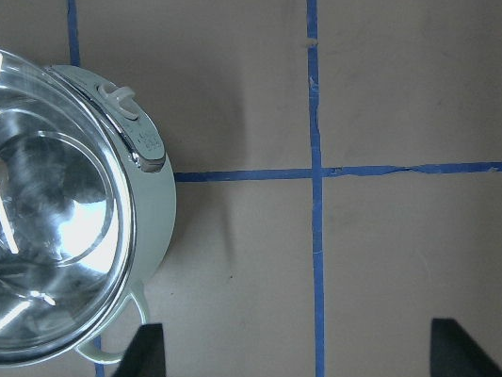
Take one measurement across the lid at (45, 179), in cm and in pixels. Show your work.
Physical size ≈ 21.9 cm
Edges: (45, 73), (45, 356)
Apparent size = 356 − 73 = 283 px
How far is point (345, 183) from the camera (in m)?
0.444
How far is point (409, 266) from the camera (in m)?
0.451
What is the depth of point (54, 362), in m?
0.483
